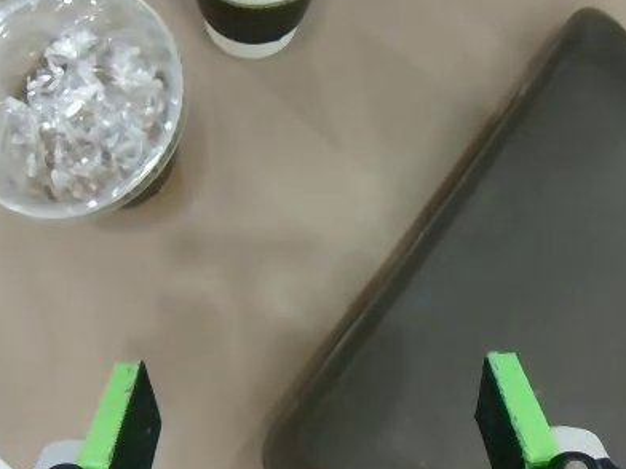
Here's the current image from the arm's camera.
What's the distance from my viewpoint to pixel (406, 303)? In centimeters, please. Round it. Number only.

35

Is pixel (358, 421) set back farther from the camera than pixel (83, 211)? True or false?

True

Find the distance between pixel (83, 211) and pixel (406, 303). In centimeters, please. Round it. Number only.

22

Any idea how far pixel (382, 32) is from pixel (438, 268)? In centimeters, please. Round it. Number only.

16

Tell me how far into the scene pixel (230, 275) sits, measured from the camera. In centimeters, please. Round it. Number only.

34

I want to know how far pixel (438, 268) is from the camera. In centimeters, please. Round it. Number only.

35

